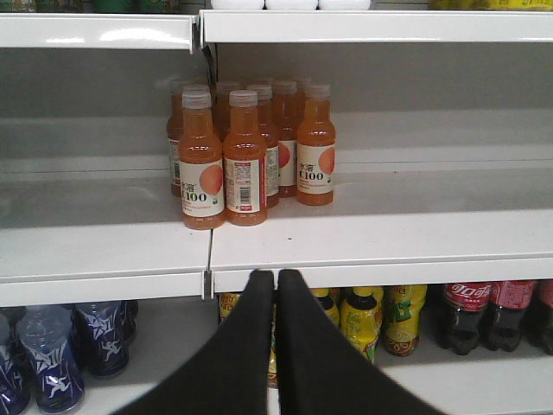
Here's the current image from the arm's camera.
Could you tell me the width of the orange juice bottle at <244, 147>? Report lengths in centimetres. 5.9
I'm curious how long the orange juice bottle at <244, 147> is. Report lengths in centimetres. 19.9
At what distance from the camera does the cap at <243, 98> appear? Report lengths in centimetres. 59.6
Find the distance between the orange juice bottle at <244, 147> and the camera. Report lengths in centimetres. 61.1
